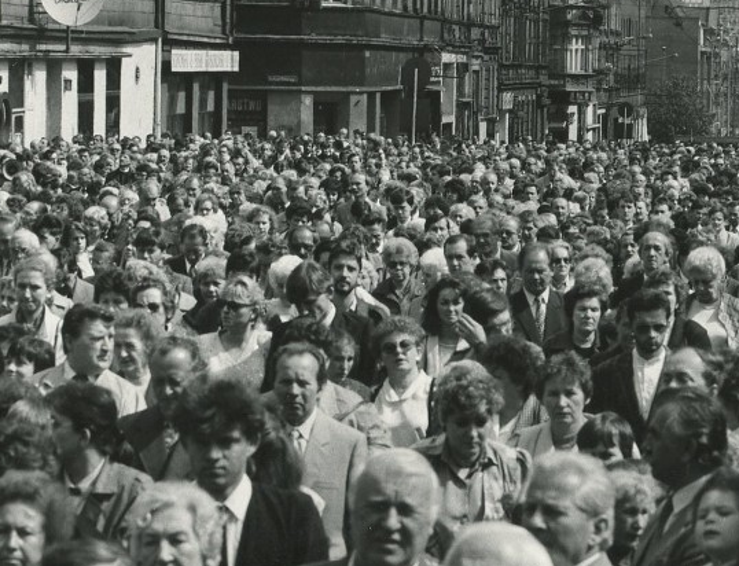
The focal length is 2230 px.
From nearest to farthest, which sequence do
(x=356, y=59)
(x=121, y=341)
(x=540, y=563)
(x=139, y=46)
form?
(x=540, y=563), (x=121, y=341), (x=139, y=46), (x=356, y=59)

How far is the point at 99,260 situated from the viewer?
13703mm

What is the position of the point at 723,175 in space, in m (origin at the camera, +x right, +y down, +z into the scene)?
(4.27, -1.30, 26.82)

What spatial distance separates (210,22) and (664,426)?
49.2m

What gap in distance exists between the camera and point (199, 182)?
67.4 feet

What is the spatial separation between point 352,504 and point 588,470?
0.68 m

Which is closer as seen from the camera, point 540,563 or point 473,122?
point 540,563

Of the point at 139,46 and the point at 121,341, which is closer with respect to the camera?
the point at 121,341

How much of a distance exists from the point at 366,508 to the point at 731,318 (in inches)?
225

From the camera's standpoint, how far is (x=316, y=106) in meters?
61.8

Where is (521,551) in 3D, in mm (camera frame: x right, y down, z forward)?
(360, 637, 5293)

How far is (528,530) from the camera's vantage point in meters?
5.97

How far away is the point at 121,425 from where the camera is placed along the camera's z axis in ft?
27.9

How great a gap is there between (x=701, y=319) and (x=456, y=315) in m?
1.50

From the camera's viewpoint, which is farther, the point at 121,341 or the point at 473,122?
the point at 473,122

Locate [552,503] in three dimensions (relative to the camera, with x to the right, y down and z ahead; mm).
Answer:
(510, 613, 6200)

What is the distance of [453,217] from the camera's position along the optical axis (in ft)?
53.9

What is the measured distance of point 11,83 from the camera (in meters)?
38.7

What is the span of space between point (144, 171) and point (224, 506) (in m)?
15.9

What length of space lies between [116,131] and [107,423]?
125 ft

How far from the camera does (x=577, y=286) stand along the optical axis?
11148 millimetres

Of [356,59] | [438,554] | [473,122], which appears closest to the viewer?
[438,554]

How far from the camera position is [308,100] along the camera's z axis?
200 ft
